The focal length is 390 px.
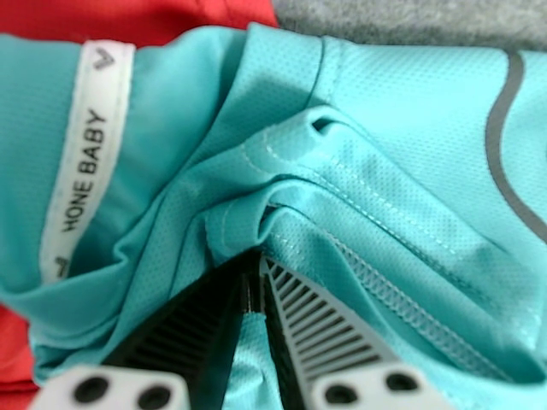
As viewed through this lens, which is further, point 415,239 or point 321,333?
point 415,239

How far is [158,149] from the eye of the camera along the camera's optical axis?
0.376ft

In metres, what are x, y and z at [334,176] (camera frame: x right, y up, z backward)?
(0.021, 0.008, -0.123)

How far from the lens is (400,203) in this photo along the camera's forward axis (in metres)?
0.12

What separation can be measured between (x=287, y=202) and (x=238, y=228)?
18mm

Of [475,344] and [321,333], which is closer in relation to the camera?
[321,333]

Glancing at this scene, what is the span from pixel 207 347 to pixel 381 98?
8.5 centimetres

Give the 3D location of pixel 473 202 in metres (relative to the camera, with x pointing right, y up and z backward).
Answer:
(0.069, 0.000, -0.130)

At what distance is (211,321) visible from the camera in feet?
0.32

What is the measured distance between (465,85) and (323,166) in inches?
1.93

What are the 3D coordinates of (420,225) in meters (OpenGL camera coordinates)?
(0.050, -0.008, -0.126)

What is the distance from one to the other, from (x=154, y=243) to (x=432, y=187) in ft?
0.30

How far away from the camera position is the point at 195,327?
3.68 inches

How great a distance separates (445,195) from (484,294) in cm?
3.7

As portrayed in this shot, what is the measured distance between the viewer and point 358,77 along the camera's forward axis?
0.374 feet

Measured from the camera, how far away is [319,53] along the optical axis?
0.11 m

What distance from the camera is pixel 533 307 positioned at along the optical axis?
0.13 m

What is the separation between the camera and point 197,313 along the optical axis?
97 mm

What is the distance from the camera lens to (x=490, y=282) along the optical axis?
13.3 cm

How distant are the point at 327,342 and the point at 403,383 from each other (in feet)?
0.06
